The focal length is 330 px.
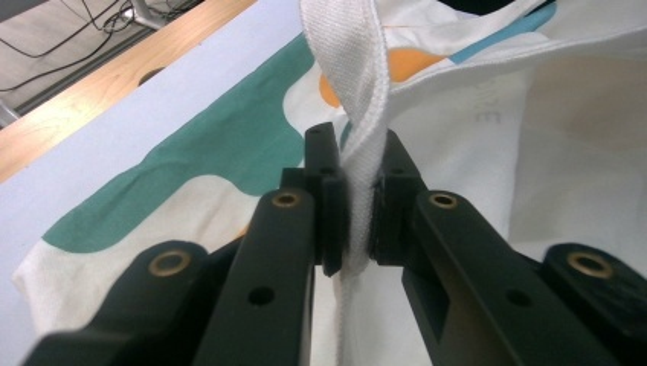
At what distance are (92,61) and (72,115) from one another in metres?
1.47

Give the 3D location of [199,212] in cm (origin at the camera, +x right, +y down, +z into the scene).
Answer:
(-8.5, 2.0, 22.5)

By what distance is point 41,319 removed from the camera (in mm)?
195

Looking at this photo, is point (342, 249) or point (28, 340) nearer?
point (342, 249)

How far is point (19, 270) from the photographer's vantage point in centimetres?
21.9

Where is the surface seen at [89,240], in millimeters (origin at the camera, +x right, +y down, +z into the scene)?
(-159, 39, 223)

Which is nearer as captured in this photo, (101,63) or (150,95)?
(150,95)

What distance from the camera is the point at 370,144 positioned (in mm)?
87

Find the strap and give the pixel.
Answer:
[354,99]

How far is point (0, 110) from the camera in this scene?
4.131 feet

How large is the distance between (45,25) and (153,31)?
599 mm

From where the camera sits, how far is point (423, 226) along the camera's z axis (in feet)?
0.24

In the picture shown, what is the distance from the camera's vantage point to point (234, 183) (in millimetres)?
238

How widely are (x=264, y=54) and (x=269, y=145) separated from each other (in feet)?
0.47

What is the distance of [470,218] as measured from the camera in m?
0.07

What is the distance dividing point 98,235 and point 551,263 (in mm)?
256

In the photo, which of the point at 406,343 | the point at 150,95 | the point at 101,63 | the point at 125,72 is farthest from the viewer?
the point at 101,63

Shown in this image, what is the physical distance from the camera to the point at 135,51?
40.1cm
